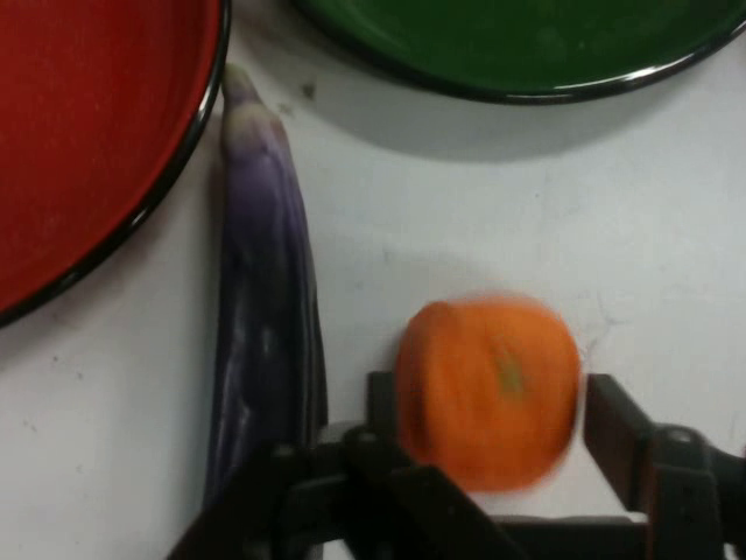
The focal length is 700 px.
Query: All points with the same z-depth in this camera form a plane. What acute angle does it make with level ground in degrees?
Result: 13
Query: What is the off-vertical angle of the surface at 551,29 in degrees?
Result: 85
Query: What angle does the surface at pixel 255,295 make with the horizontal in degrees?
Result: 1
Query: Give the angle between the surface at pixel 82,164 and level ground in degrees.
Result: 3
